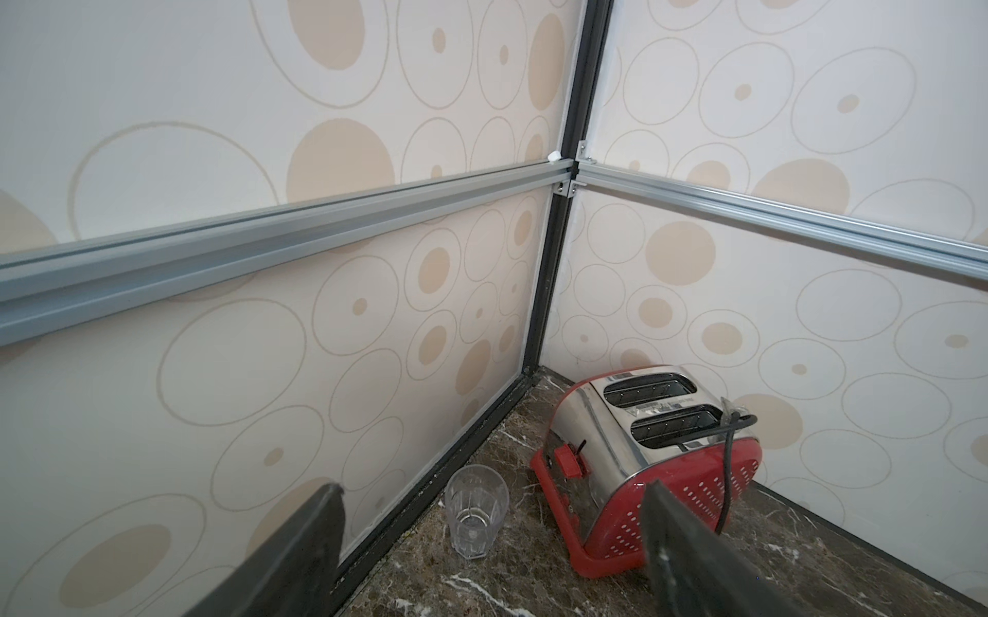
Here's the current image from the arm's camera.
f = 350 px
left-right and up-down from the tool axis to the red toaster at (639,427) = right 18.9 centimetres, down 23.4 centimetres
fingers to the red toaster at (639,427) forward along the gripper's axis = 26.2 centimetres
